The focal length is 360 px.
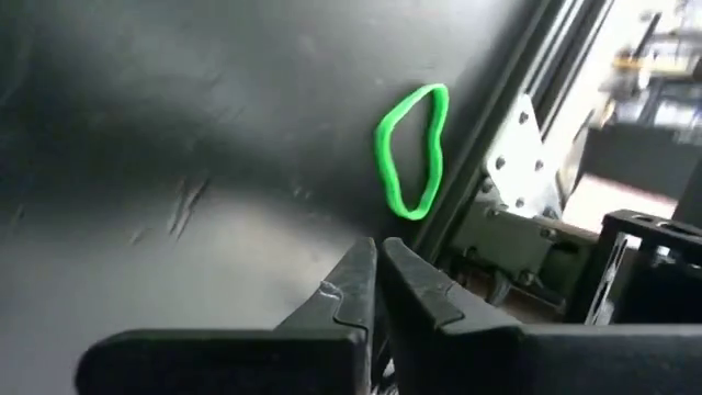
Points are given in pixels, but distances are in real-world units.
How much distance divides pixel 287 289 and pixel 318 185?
0.044m

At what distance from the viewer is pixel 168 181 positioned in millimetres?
102

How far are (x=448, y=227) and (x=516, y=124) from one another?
7.2 centimetres

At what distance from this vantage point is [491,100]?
0.206 metres

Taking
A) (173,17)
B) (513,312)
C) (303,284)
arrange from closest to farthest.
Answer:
(173,17), (303,284), (513,312)

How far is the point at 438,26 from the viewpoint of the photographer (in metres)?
0.161

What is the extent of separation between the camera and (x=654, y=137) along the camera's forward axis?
2.935m

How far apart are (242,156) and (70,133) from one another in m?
0.045

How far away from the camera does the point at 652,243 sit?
0.128 meters

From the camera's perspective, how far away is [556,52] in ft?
0.755

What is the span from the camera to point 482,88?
20.0 centimetres

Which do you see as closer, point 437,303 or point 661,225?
point 437,303

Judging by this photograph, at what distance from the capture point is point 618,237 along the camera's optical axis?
146 millimetres

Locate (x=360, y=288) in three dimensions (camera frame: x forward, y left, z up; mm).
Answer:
(73, -2, -19)

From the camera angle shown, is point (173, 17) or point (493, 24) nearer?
point (173, 17)

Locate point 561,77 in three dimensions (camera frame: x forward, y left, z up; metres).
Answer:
(0.247, -0.148, 0.083)

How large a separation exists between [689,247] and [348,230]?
0.395ft
